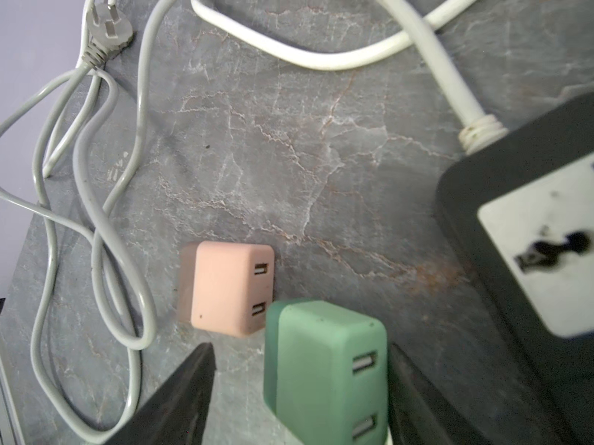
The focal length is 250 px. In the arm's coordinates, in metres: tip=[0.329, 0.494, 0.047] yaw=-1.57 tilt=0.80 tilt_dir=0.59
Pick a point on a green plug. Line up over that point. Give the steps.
Green plug: at (325, 369)
Where the gripper would land: (292, 357)
Error right in the picture ≈ 0.018 m
Error up in the picture ≈ 0.003 m
Picture right, in the arm's axes = (cos(yaw), sin(yaw)) = (cos(-1.57), sin(-1.57)) = (0.001, -1.000)
Picture up, in the arm's axes = (-sin(yaw), cos(yaw)) = (1.000, 0.001)
Move = error right · picture right + error up · picture up = 0.018 · (0.001, -1.000) + 0.003 · (1.000, 0.001) = (0.003, -0.018) m
Goal = tip + move = (0.329, 0.494) + (0.003, -0.018) = (0.332, 0.476) m
Length of the move = √(0.003² + (-0.018)²) = 0.018 m
Lined up already (within 0.02 m)? 0.018 < 0.02, so yes
